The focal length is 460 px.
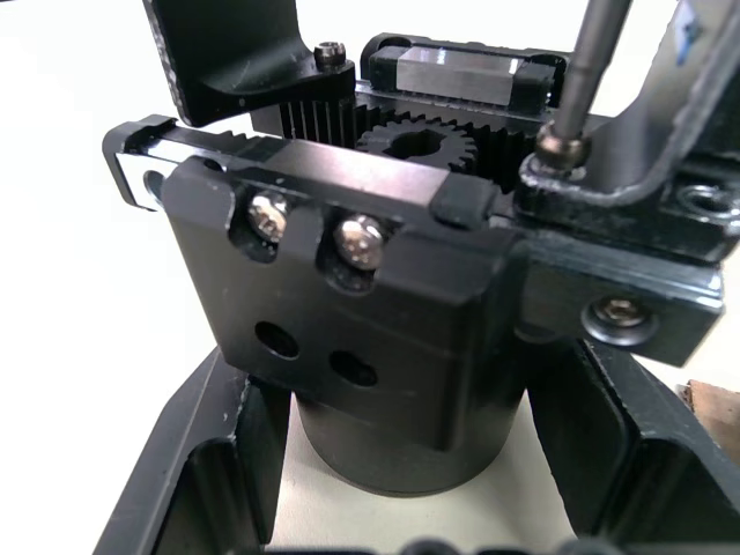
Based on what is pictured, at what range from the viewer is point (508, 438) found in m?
0.10

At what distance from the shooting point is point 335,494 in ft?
0.30

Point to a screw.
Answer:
(557,145)

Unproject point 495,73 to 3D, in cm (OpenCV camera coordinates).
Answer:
(1.8, -2.9, 6.4)

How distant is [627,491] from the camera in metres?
0.06

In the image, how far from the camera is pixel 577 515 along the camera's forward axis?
2.68 inches

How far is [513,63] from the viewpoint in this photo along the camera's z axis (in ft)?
0.21

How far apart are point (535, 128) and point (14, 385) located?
0.13 metres

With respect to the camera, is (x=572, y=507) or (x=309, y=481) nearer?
(x=572, y=507)

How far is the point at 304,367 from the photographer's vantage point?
0.05 m

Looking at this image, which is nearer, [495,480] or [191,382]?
[191,382]

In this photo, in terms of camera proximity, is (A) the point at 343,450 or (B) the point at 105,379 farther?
(B) the point at 105,379

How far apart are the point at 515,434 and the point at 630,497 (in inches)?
1.43

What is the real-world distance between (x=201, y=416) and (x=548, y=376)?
0.05 m

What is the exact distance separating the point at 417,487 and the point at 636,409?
3.8 centimetres

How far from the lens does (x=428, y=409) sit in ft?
0.17

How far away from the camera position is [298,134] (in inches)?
3.02

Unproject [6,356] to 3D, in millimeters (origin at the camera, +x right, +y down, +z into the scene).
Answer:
(-95, 21, 116)
